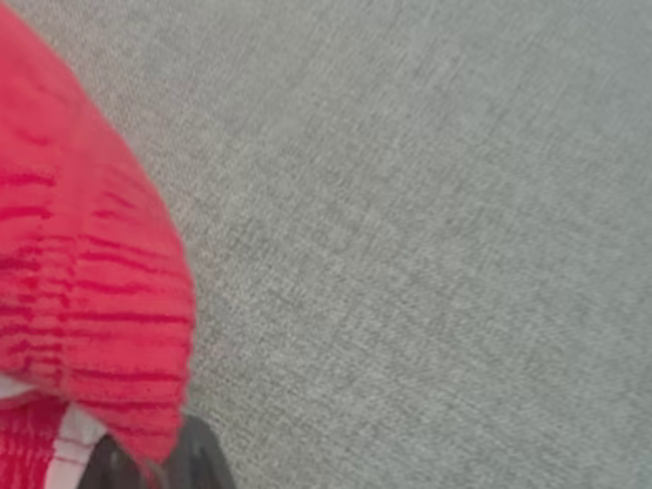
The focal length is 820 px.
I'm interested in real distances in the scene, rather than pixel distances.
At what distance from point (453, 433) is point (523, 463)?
0.01 m

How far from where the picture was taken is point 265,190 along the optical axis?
0.18 m

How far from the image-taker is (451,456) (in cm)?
16.1

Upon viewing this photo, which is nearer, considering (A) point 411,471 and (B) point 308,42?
(A) point 411,471

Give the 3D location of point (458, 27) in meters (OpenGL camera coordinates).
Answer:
(0.031, 0.052, -0.213)

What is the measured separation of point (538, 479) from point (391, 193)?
0.07 metres

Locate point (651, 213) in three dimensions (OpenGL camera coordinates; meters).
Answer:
(0.069, 0.006, -0.199)

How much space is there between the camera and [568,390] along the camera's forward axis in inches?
6.82

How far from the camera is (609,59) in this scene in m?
0.22

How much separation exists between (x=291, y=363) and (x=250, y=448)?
1.9 cm

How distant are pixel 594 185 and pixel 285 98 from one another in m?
0.07

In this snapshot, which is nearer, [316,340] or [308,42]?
[316,340]

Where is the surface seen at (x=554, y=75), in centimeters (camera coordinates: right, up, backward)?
(5.2, 3.9, -21.3)

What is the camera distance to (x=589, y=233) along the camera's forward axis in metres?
0.19

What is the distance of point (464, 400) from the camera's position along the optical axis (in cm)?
16.7

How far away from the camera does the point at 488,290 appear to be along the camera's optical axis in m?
0.18

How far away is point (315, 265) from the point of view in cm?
17.3

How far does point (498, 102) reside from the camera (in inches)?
8.07

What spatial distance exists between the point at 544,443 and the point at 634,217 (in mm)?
59

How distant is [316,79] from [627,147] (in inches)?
2.83
